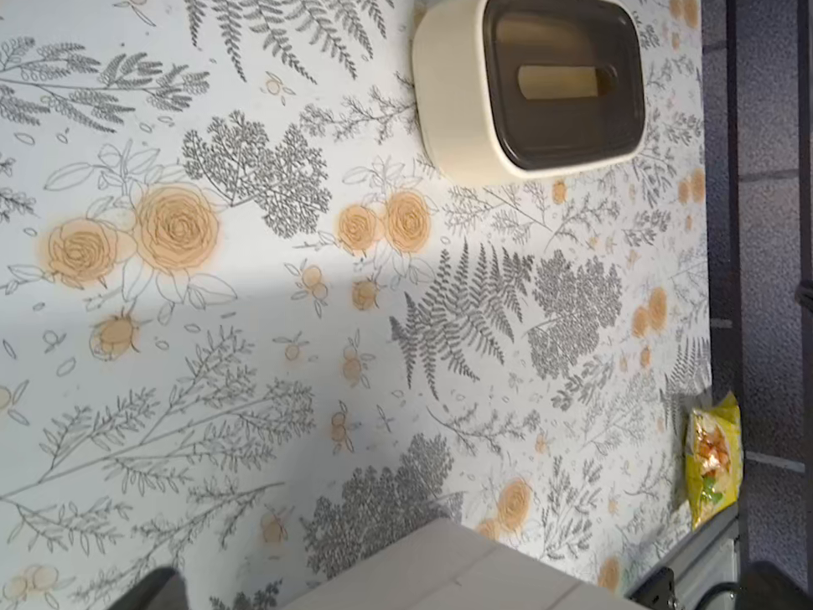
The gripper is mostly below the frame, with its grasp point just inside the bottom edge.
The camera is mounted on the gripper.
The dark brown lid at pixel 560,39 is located 0.366 meters from the end effector's fingertips.
